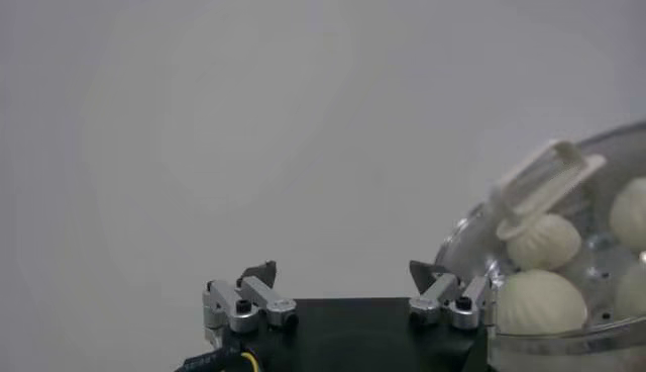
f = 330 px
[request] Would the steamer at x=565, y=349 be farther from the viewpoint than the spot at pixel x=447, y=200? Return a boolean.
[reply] false
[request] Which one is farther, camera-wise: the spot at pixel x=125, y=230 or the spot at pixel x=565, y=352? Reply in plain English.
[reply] Comparing the spot at pixel x=125, y=230 with the spot at pixel x=565, y=352, the object at greater depth is the spot at pixel x=125, y=230.
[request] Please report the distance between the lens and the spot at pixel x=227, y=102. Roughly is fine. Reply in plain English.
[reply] Measured from the camera, the spot at pixel x=227, y=102 is 593 mm away.
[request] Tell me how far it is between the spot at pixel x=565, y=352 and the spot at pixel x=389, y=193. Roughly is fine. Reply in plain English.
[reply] The segment joining the spot at pixel x=565, y=352 and the spot at pixel x=389, y=193 has a length of 415 mm.
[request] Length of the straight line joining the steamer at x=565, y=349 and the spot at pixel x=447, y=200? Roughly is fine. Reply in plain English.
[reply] The straight-line distance between the steamer at x=565, y=349 and the spot at pixel x=447, y=200 is 423 mm.
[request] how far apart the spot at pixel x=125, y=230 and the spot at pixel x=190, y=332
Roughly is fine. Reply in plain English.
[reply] A string stretched from the spot at pixel x=125, y=230 to the spot at pixel x=190, y=332 would measure 220 mm.
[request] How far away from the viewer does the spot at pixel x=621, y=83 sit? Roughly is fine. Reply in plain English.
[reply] The spot at pixel x=621, y=83 sits 648 mm from the camera.
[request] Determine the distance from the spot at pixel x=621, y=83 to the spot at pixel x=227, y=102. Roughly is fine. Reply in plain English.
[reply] Measured in 3D, the distance from the spot at pixel x=621, y=83 to the spot at pixel x=227, y=102 is 763 mm.
